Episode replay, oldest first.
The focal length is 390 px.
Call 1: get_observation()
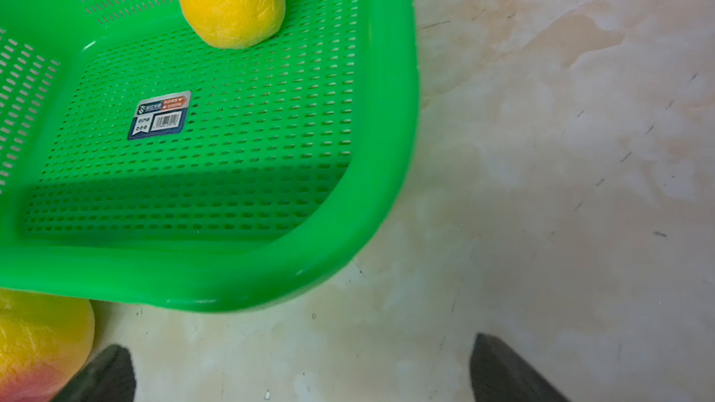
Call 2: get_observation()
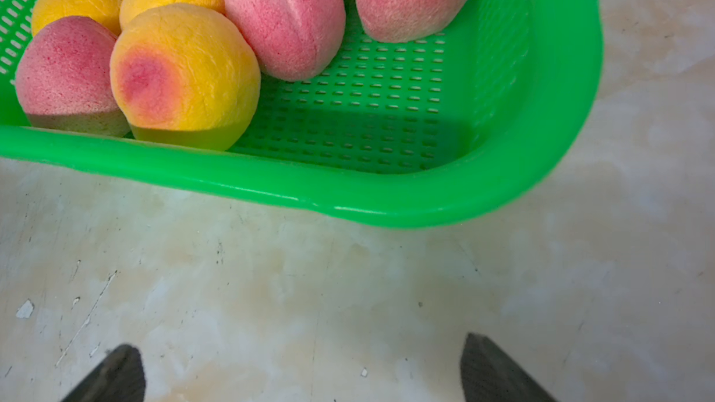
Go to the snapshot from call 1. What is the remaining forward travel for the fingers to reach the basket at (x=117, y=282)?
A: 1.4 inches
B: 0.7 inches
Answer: A: 1.4 inches
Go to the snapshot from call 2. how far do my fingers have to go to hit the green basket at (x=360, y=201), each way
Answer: right: 0.7 inches, up: 0.5 inches and forward: 1.9 inches
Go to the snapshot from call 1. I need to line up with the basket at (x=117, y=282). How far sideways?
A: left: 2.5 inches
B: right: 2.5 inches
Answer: A: left: 2.5 inches
